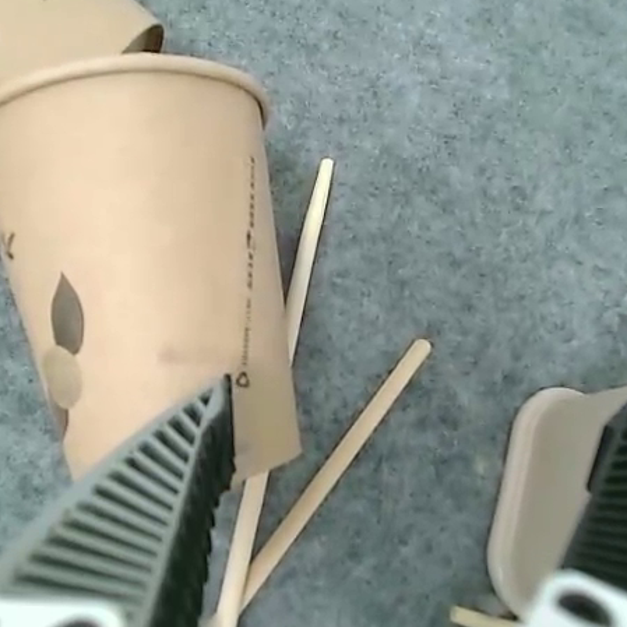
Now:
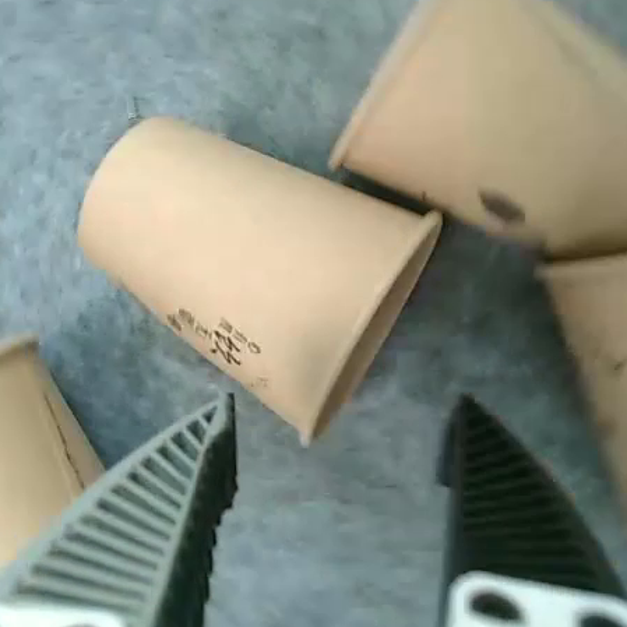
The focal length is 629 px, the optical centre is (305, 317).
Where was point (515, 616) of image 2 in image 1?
on the gripper
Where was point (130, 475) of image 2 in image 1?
on the gripper
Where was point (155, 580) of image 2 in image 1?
on the gripper
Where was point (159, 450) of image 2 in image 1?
on the gripper
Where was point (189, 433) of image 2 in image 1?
on the gripper
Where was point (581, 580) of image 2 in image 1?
on the gripper
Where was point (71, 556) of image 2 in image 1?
on the gripper
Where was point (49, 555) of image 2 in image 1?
on the gripper
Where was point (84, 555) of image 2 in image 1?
on the gripper
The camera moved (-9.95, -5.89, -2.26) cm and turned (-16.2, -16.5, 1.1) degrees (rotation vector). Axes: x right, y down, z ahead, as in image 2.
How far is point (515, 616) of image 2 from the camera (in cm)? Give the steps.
Match in image 1: it moves with the camera, so can't triangulate
Depth by eye ≈ 7.4 cm
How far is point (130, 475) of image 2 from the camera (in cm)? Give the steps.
Match in image 1: it moves with the camera, so can't triangulate
Depth by eye ≈ 9.9 cm
